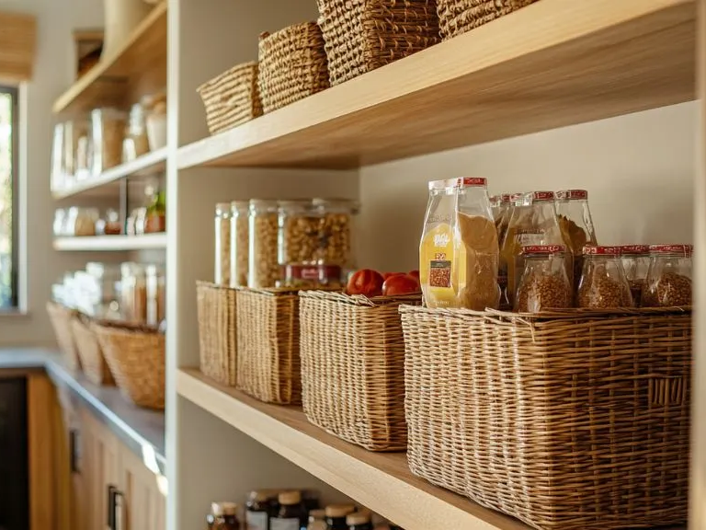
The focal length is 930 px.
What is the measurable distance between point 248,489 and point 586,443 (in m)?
1.23

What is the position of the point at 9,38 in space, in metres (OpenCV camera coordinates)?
(-1.49, -0.98, 4.02)

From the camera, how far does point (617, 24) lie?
68cm

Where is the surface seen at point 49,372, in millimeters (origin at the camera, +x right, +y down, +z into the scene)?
(-1133, 399, 3461)

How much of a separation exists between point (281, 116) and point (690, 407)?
726 millimetres

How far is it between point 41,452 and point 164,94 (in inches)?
63.4

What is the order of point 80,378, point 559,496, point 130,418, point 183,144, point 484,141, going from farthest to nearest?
point 80,378 → point 130,418 → point 183,144 → point 484,141 → point 559,496

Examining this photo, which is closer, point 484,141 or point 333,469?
point 333,469

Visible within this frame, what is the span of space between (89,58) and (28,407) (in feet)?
4.42

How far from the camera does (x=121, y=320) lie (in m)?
3.09

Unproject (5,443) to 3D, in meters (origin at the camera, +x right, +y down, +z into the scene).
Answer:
(-1.31, 0.67, 3.49)

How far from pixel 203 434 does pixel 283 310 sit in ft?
1.68

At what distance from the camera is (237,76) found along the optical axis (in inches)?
61.5

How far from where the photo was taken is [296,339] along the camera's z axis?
1509 millimetres

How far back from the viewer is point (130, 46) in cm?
264

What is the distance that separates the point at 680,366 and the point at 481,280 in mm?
217

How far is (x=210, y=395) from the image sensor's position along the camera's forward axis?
1675 mm

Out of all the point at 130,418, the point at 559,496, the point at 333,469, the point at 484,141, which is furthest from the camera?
the point at 130,418

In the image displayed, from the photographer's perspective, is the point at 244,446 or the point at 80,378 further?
the point at 80,378

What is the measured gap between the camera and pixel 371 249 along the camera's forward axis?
1968mm

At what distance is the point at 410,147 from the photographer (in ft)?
5.20

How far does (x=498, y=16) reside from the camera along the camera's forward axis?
33.4 inches

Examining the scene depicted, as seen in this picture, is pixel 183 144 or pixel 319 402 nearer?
pixel 319 402
